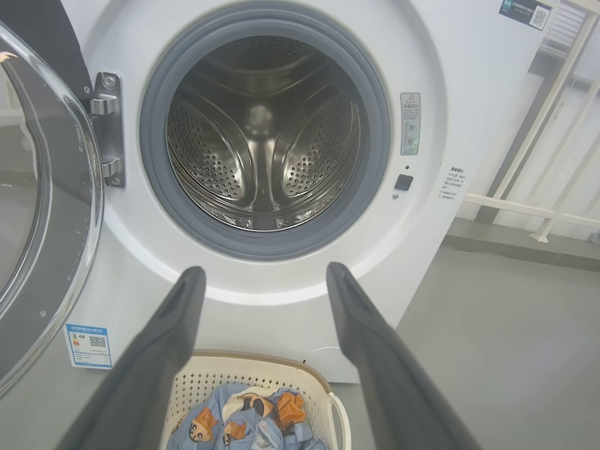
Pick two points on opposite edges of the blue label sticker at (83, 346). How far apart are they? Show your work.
Physical size ≈ 7.1 cm
Endpoints: (67, 346), (109, 346)
Size in the image = 109 − 67 = 42 px
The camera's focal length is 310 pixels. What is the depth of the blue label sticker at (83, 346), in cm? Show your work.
Depth = focal length × physical size / size in the image = 310 × 7.1 / 42 = 52.4 cm
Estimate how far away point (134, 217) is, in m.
0.414
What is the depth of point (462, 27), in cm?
32.7
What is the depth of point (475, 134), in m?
0.387
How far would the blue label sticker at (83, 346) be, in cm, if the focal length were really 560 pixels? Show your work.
Depth = focal length × physical size / size in the image = 560 × 7.1 / 42 = 94.7 cm
